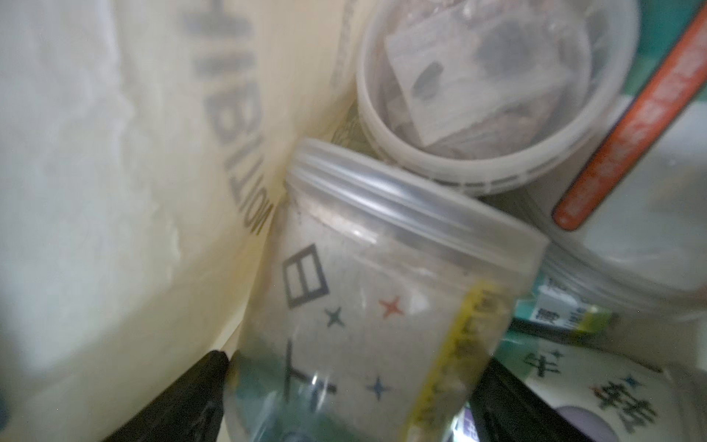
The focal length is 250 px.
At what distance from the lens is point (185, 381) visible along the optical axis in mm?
76

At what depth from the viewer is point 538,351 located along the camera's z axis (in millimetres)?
113

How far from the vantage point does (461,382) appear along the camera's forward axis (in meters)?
0.072

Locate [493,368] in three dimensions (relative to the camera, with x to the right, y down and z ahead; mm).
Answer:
(47, 44, 79)

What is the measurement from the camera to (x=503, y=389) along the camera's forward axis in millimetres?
72

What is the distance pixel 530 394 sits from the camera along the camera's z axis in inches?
2.67

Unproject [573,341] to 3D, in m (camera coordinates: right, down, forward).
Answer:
(0.107, 0.053, 0.116)

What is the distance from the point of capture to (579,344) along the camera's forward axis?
0.113 meters

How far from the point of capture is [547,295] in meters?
0.114

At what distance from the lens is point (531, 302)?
0.117 m

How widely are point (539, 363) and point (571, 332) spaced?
0.025 meters

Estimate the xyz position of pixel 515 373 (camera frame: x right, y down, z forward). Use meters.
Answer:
(0.072, 0.061, 0.104)

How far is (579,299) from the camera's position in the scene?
4.29 inches
